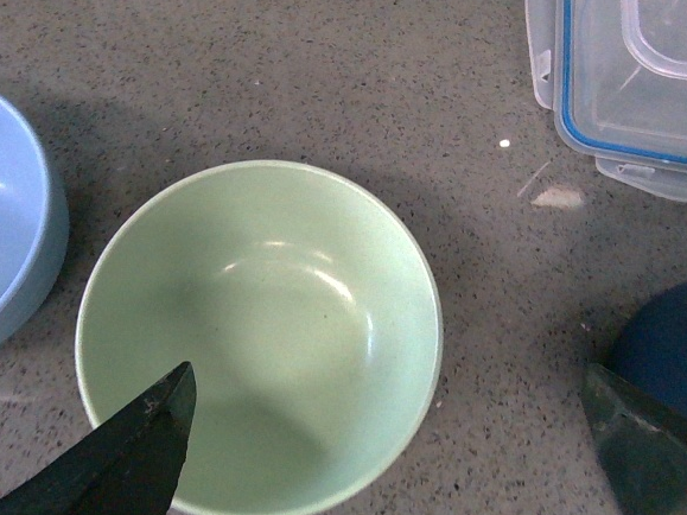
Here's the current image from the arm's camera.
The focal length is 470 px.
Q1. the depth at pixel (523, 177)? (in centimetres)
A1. Roughly 26.2 cm.

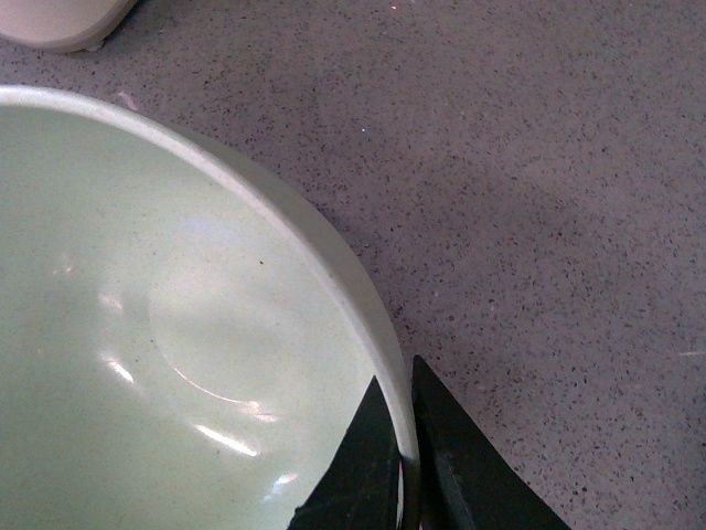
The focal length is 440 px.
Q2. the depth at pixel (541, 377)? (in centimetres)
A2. Roughly 24.3 cm.

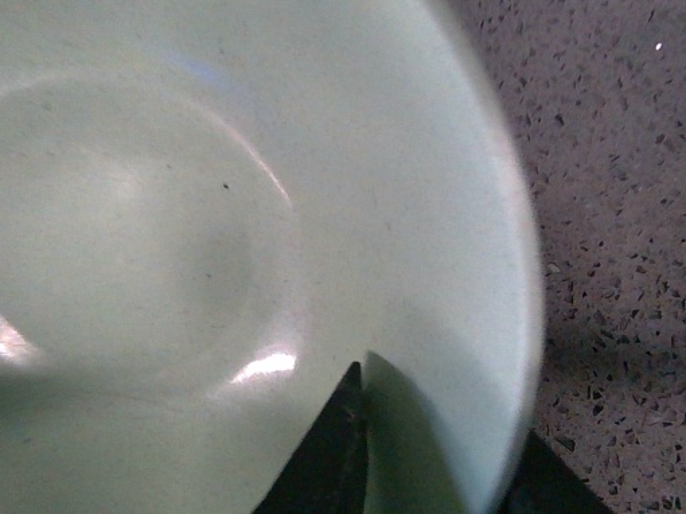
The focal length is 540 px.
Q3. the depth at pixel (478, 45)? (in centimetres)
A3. Roughly 13.0 cm.

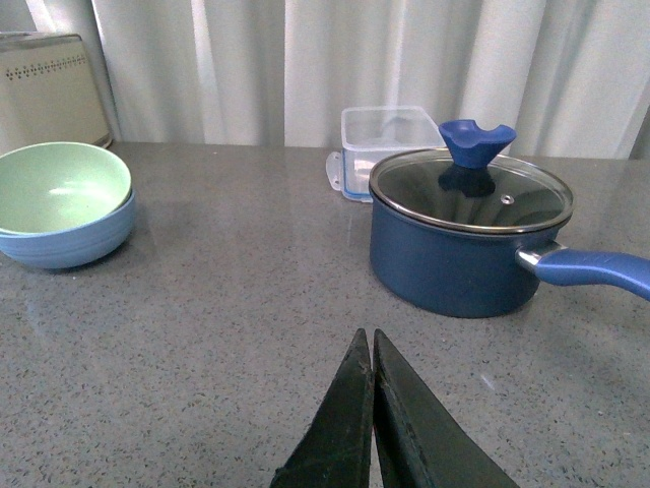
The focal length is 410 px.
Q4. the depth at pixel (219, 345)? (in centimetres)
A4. Roughly 31.3 cm.

